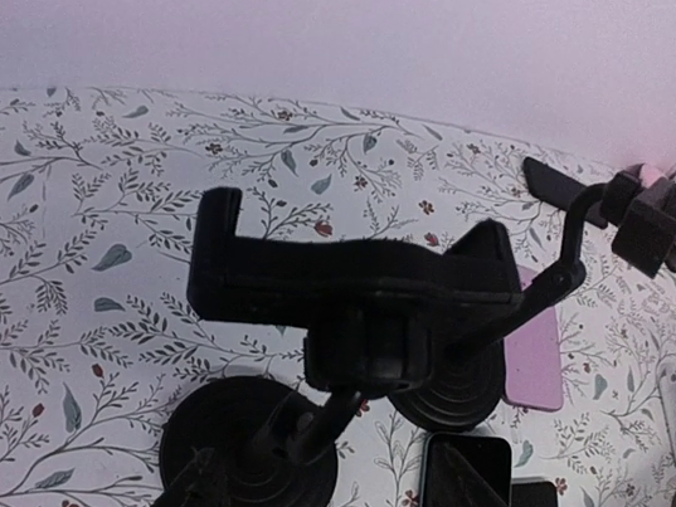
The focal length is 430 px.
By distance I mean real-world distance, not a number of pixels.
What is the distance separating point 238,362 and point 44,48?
1.180ft

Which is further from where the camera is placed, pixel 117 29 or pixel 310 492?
pixel 117 29

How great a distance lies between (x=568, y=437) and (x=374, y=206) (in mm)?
281

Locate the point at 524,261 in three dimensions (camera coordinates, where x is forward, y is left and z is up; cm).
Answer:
(42.6, -19.7, -0.8)

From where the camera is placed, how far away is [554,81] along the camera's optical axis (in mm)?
476

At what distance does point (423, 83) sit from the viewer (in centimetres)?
46.2

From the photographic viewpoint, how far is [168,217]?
1.066 ft

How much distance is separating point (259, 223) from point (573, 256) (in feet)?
0.785

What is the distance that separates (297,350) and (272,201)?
134mm

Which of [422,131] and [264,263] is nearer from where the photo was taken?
[264,263]

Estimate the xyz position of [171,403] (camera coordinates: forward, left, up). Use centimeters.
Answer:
(25.2, 10.7, -9.7)

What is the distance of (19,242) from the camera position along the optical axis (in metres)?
0.270

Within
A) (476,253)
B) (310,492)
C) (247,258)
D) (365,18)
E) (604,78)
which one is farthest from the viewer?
(604,78)

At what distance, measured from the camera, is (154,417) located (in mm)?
243

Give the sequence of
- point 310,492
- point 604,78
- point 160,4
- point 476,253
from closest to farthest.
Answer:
point 476,253, point 310,492, point 160,4, point 604,78

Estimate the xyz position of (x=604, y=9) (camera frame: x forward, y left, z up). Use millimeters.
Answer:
(384, -318, 287)

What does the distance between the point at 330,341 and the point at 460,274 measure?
1.26 inches

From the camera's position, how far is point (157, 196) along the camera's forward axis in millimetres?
332

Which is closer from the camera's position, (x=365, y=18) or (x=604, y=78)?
(x=365, y=18)

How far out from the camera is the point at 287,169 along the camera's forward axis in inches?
15.42

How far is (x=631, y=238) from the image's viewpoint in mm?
151

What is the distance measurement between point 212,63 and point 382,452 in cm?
38.6

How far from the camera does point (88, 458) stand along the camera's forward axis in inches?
8.43
